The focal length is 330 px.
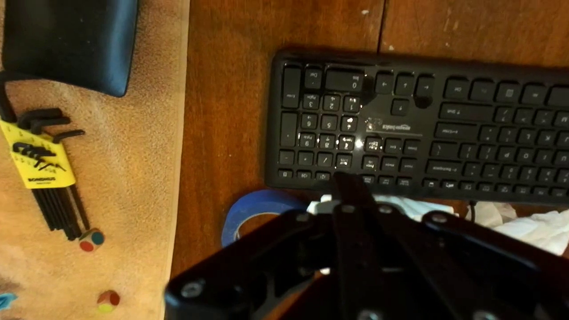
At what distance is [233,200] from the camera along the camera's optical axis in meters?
0.37

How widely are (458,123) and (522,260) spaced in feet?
0.79

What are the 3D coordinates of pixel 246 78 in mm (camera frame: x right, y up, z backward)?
(-38, 78, -309)

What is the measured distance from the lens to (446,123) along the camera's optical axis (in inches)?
12.14

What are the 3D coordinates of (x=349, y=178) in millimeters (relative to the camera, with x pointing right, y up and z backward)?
(31, -8, -160)

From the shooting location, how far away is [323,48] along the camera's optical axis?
296 mm

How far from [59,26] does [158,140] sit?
12.4cm

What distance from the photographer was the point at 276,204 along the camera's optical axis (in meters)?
0.34

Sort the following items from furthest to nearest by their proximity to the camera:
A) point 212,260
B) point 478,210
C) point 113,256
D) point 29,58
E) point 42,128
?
point 113,256 > point 478,210 > point 42,128 > point 29,58 > point 212,260

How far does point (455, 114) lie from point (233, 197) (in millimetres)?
242

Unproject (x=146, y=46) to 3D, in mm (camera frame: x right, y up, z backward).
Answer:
(-126, 103, -292)

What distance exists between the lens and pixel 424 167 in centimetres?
32.6

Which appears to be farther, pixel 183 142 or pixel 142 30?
pixel 183 142

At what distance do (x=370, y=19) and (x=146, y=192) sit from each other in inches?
11.27

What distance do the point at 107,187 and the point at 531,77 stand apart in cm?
43.3

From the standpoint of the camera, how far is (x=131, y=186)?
35.2 cm

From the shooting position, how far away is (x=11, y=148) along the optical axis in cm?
31.8

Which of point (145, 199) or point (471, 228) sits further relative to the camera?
point (145, 199)

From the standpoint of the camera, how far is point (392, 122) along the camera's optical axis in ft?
1.01

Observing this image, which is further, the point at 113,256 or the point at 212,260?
the point at 113,256

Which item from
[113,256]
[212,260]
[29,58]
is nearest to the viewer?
[212,260]

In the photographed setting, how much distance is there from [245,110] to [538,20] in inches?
10.71

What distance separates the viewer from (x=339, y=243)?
0.10 metres
